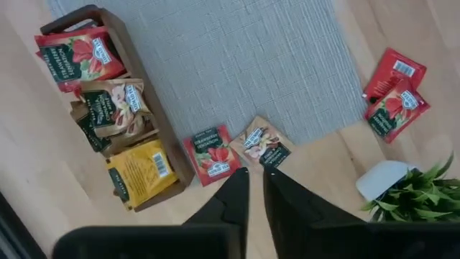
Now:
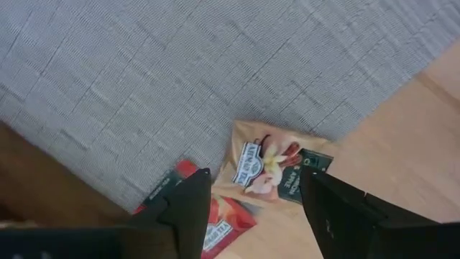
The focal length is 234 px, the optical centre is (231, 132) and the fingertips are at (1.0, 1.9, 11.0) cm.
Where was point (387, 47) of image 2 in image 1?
[329, 113]
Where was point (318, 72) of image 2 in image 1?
[299, 111]
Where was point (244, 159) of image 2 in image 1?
[253, 135]
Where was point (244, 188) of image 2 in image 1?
[246, 149]
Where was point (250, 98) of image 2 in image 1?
[267, 109]
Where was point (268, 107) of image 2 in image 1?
[272, 117]
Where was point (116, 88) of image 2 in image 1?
[209, 77]
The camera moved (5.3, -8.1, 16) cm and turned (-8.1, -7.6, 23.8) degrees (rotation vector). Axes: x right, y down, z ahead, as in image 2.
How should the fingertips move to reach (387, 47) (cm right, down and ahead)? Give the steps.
Same point in image 1: (329, 113)
Lens distortion: small
With the camera's turn undone = (329, 113) rotated by (8.1, 7.6, -23.8) degrees = (346, 29)
Disparity in x = 346 - 387 = -41 px
Pixels from centre = 346 - 231 = 115 px
Depth = (focal length * move right - pixels from centre * move ahead) / disparity = (234 * 5.3 - 115 * 16) / (-41) = (1240.2 - 1840) / (-41) = -599.8 / (-41) = 14.6 cm
Right of the camera: about 9.9 cm
Down from the camera: about -5.3 cm
From the fingertips = (right, down, depth) - fingertips = (9.9, -5.3, 14.6) - (1.0, 1.9, 11.0) = (8.9, -7.2, 3.6) cm
Would closing now pinch that exact spot? no
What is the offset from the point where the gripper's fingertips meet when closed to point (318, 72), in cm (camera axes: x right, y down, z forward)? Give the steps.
Same point in image 1: (299, 111)
Lens distortion: small
With the camera's turn undone = (299, 111) rotated by (8.1, 7.6, -23.8) degrees = (313, 41)
Disparity in y = 41 - 72 = -31 px
Pixels from centre = 41 - 132 = -91 px
Depth = (focal length * move down - pixels from centre * move ahead) / disparity = (234 * (-8.1) - (-91) * 16) / (-31) = (-1895.4 - (-1456)) / (-31) = -439.4 / (-31) = 14.2 cm
Right of the camera = (x - centre x) * depth / focal length = (318 - 231) * 14.2 / 234 = 5.3 cm
Down from the camera = (y - centre y) * depth / focal length = (72 - 132) * 14.2 / 234 = -3.6 cm
From the fingertips = (right, down, depth) - fingertips = (5.3, -3.6, 14.2) - (1.0, 1.9, 11.0) = (4.3, -5.5, 3.2) cm
Would closing now pinch that exact spot? no
